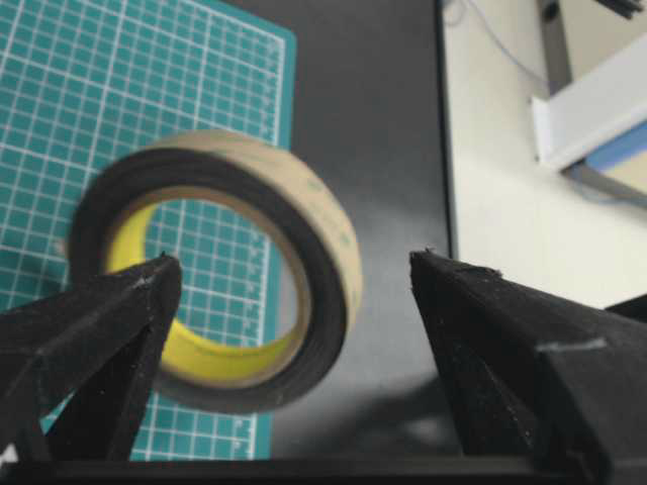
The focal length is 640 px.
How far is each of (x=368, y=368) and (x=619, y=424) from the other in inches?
11.02

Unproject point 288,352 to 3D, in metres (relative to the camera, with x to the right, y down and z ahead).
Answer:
(-0.007, 0.037, 0.209)

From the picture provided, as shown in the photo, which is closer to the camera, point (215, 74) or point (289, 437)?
point (289, 437)

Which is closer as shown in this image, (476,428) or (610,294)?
(476,428)

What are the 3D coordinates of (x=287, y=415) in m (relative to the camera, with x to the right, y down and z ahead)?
(-0.011, 0.090, 0.326)

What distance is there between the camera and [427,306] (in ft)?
0.494

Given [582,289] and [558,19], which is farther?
[558,19]

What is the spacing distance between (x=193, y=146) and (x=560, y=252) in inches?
67.46

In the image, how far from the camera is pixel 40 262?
29.3 cm

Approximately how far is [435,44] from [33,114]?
0.309 m

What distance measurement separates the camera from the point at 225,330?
32.2 centimetres

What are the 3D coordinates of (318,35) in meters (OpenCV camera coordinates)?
(0.006, -0.138, 0.437)

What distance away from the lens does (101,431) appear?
12.6 cm

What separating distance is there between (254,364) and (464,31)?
1839 mm

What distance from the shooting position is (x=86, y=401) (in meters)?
0.132

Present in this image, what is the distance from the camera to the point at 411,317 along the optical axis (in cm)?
39.0

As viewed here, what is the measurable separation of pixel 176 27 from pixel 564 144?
161.4 cm

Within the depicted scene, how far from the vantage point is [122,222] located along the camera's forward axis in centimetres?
20.5

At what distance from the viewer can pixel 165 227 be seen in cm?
32.8

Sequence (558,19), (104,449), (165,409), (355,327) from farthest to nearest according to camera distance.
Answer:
(558,19) → (355,327) → (165,409) → (104,449)

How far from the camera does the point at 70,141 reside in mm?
321

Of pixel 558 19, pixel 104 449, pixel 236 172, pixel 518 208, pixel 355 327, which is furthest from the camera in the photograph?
pixel 558 19

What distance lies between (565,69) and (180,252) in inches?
75.30
